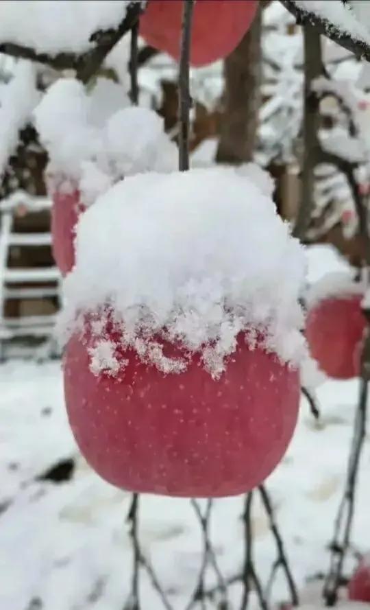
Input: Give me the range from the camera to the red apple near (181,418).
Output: 41.0cm.
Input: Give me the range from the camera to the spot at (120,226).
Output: 39.9cm.
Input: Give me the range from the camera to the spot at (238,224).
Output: 39.8cm.
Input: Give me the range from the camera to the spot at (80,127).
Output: 57.7cm.
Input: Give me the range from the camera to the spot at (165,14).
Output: 57.0cm.
